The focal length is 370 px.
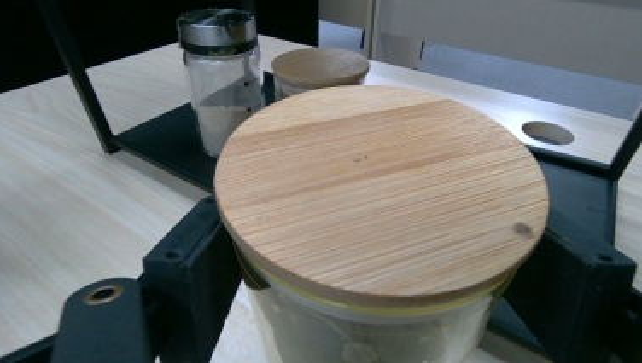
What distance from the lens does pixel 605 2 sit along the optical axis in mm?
1325

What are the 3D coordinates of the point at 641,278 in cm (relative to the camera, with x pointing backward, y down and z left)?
(-24.2, 6.6, -21.7)

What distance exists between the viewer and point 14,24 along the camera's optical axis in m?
0.759

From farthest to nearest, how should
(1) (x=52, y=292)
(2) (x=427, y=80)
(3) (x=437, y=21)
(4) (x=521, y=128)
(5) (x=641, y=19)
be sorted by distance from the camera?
(3) (x=437, y=21) → (5) (x=641, y=19) → (2) (x=427, y=80) → (4) (x=521, y=128) → (1) (x=52, y=292)

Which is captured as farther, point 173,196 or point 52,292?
point 173,196

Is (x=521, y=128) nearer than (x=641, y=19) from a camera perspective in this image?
Yes

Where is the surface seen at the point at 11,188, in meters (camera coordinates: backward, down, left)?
(-0.319, 0.006, 0.261)

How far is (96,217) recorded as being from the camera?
28.9 centimetres

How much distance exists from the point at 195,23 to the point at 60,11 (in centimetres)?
10.7

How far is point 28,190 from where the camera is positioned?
31.8cm

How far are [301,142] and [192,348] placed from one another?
4.6 centimetres

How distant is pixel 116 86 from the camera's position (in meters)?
0.498

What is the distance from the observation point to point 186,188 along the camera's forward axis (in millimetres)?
320

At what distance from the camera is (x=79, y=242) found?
0.878 ft

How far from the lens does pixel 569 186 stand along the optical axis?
12.52 inches

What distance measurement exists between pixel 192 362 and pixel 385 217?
47 mm

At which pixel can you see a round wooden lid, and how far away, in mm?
(381, 191), 68 mm

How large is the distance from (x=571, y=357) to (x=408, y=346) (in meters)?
0.034
